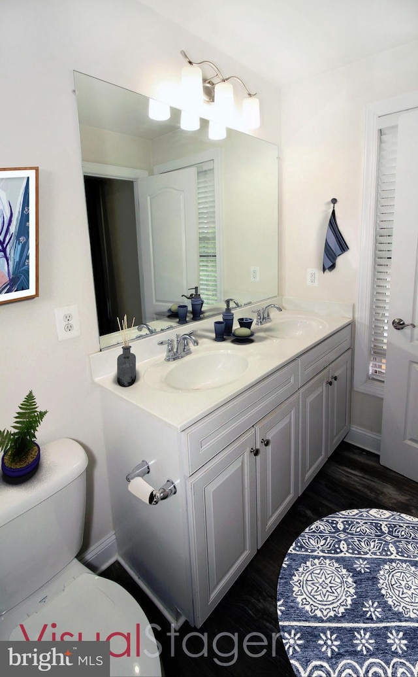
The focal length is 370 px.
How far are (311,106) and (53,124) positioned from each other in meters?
1.64

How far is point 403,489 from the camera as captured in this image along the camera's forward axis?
6.64 ft

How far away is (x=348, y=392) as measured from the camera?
2.35 metres

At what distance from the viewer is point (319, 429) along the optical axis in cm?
202

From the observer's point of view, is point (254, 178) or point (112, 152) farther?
point (254, 178)

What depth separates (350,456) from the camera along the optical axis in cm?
234

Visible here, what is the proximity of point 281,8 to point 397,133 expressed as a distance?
85cm

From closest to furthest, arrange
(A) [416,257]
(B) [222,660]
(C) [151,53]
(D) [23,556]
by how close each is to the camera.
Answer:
(D) [23,556] → (B) [222,660] → (C) [151,53] → (A) [416,257]

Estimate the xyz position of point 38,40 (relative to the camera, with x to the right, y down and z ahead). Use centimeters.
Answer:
(-54, -94, 116)

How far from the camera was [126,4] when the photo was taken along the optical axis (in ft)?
4.57

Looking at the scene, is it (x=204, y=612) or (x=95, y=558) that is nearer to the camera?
(x=204, y=612)

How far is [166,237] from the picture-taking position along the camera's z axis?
1.73 m

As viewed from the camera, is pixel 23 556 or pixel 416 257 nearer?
pixel 23 556

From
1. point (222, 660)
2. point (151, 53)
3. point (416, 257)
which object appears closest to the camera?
point (222, 660)

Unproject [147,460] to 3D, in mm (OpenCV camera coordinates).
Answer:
(-213, 420, 1269)

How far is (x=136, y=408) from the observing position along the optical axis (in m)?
1.23

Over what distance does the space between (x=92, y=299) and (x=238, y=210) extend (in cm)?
114

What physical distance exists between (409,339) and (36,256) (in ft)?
6.12

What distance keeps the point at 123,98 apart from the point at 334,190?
1.33m

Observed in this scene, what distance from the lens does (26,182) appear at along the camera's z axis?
44.6 inches

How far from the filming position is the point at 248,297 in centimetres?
230

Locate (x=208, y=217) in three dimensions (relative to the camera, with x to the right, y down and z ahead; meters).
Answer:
(-0.01, -0.64, 1.95)

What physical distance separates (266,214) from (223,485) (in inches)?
67.6
